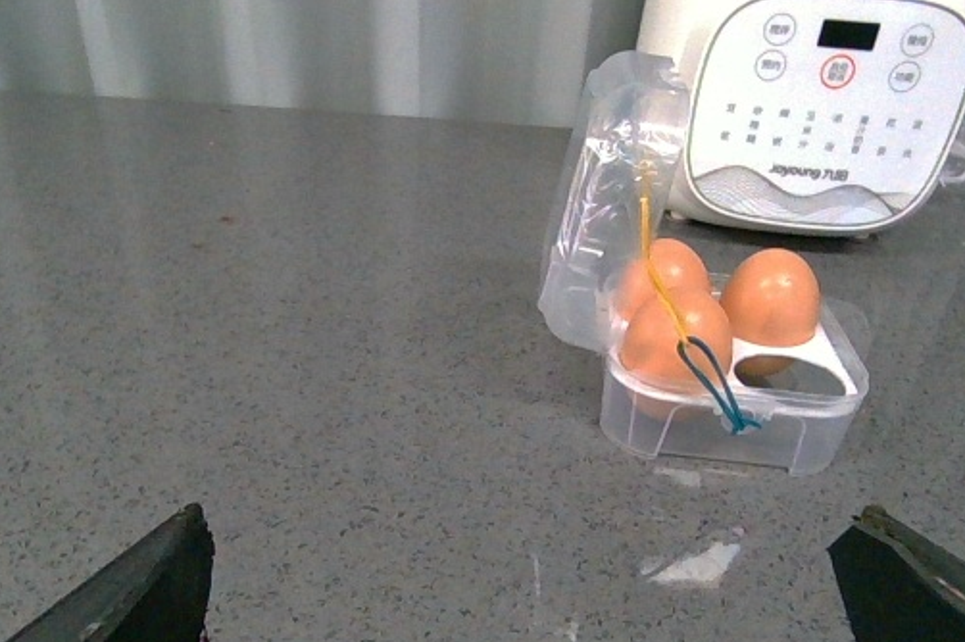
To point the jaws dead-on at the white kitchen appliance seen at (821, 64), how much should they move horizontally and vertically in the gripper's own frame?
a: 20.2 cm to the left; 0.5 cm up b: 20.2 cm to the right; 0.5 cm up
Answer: b
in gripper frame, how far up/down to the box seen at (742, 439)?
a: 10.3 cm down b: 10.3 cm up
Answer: a
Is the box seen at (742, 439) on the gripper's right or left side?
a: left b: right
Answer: b
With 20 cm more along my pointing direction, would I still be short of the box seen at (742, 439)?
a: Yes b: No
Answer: b
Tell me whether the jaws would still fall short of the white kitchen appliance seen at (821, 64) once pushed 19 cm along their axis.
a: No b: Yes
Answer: b
